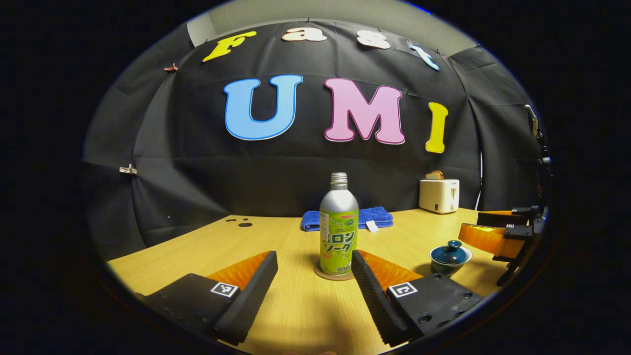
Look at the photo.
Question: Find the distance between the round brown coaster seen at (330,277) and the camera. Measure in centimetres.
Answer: 22.2 centimetres, roughly.

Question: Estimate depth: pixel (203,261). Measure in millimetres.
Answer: Approximately 236 millimetres.

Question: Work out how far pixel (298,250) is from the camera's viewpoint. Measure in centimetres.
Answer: It's 34.9 centimetres away.

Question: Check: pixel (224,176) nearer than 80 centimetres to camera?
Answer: Yes.

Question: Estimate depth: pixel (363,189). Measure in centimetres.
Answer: The camera is 64.5 centimetres from pixel (363,189).

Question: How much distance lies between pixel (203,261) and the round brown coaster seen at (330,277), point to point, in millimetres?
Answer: Just about 271 millimetres.

